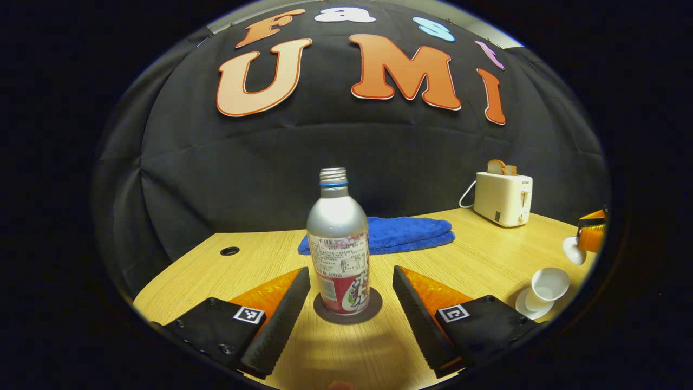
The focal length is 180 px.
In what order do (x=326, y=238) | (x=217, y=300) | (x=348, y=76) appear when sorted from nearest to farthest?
1. (x=217, y=300)
2. (x=326, y=238)
3. (x=348, y=76)

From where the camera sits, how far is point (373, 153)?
0.466 metres

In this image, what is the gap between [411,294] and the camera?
93 millimetres

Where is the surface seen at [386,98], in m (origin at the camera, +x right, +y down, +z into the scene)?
(0.112, -0.310, 0.394)

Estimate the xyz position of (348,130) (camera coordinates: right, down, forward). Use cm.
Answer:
(1.0, -21.4, 45.2)

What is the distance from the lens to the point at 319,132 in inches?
17.64

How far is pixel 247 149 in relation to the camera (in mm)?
437

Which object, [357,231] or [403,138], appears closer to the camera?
[357,231]

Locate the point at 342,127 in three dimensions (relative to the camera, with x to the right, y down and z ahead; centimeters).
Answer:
(-0.9, -22.6, 44.9)

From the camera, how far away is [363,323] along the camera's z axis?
0.538 feet

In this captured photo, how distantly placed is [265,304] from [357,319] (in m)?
0.146

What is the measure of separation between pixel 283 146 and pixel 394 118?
0.323m

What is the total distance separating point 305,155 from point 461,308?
491 millimetres

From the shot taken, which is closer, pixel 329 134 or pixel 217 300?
pixel 217 300

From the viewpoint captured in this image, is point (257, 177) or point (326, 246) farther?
point (257, 177)

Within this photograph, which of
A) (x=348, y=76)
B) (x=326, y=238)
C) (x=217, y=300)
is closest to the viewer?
(x=217, y=300)

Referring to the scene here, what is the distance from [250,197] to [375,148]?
1.360 feet

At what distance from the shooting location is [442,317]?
0.188 feet

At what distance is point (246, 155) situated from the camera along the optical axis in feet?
1.452

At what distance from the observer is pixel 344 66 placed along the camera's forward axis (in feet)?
1.243

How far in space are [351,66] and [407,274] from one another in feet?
1.888

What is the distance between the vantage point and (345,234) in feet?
0.465

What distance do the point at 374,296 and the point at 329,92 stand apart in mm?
540
